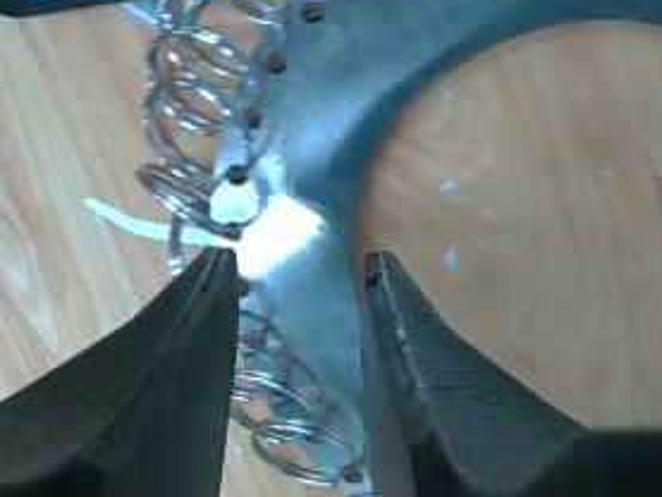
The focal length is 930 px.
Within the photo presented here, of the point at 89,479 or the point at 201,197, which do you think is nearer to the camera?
the point at 89,479

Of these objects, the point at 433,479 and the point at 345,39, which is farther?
the point at 345,39

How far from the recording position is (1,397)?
0.694 feet

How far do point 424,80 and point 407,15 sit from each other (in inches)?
0.46

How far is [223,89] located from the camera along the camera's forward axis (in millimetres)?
170

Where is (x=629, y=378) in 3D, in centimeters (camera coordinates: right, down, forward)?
(5.5, 2.4, 17.4)

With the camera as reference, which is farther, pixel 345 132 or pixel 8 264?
pixel 8 264

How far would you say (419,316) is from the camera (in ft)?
0.373

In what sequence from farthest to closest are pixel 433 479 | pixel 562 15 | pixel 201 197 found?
pixel 201 197 > pixel 562 15 > pixel 433 479

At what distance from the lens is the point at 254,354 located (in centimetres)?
18.8

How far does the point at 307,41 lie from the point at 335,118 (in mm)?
15

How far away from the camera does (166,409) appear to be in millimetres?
89

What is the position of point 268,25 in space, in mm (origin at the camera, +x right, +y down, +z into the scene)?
(-11, -40, 163)

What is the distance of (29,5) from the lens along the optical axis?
170mm

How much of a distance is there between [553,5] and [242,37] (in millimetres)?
55

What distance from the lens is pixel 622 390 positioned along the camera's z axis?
0.175m

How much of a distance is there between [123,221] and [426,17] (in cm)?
7.4

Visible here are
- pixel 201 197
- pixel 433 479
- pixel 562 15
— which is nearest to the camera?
pixel 433 479

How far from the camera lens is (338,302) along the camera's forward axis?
17.9 centimetres

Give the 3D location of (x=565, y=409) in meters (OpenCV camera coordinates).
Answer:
(0.044, 0.030, 0.180)

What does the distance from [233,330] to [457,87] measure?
57mm

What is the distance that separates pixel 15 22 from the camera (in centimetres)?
17.5

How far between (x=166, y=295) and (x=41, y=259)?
0.081 metres
